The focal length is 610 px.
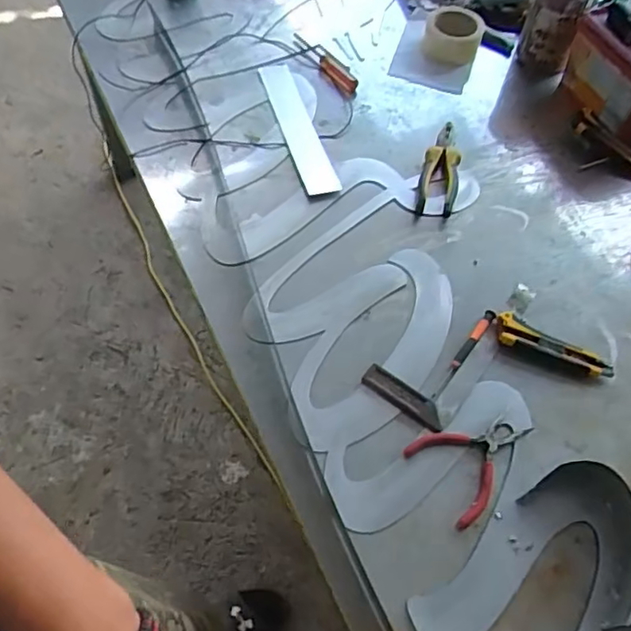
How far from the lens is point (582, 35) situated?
102.2cm

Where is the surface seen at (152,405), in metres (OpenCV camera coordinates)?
(-0.411, 0.228, 1.533)

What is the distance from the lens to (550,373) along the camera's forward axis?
0.767 metres

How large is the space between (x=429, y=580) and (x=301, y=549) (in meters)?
0.770

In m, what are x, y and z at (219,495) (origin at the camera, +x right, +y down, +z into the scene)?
(-0.224, 0.422, 1.422)

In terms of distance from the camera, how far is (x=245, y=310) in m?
0.797

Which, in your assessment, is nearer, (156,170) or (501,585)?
(501,585)

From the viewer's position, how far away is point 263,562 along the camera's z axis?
134.1cm

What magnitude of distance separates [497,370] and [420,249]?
0.667ft

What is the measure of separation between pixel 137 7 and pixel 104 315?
82.0 centimetres

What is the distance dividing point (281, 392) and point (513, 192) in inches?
19.63

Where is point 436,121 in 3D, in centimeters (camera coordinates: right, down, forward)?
(20.5, -32.8, 102.8)

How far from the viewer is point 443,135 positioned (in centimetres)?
97.7

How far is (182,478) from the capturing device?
1.444 m

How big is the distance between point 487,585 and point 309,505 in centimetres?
20.2

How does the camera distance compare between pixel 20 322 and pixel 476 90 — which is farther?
pixel 20 322

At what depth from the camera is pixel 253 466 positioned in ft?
4.788

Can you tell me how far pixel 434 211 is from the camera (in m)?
0.905

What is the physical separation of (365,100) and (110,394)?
0.978m

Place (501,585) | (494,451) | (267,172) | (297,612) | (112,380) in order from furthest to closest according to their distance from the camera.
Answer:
(112,380) → (297,612) → (267,172) → (494,451) → (501,585)

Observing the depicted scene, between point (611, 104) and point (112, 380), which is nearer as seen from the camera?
point (611, 104)

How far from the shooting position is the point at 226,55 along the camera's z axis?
1.075 metres

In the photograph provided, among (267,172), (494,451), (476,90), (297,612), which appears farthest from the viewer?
(297,612)
